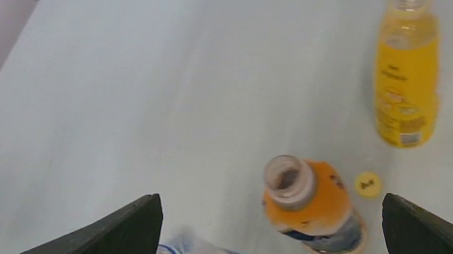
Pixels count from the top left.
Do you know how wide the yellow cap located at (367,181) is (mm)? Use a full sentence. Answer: To grasp the yellow cap located at (367,181), the gripper must open about 29 mm.
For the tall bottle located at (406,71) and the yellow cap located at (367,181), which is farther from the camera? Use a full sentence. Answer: Between the tall bottle located at (406,71) and the yellow cap located at (367,181), the object deeper in the scene is the yellow cap.
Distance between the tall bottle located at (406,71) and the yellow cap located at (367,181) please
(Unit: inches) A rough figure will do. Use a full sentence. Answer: The tall bottle located at (406,71) and the yellow cap located at (367,181) are 6 in apart.
